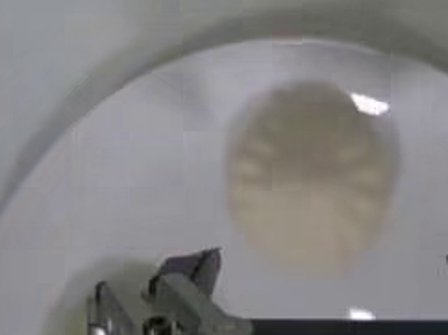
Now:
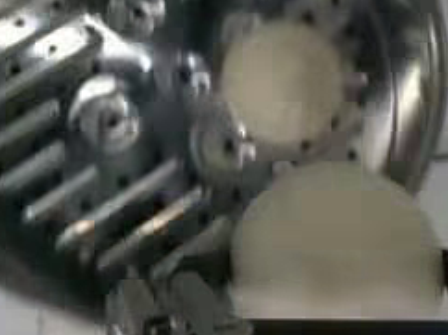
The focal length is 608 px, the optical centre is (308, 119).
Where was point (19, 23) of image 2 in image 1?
out of view
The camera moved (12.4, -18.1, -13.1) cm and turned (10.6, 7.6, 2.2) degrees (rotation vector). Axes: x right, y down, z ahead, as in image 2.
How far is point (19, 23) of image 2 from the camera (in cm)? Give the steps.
Match in image 1: out of view, so can't triangulate
Depth ≈ 36.8 cm
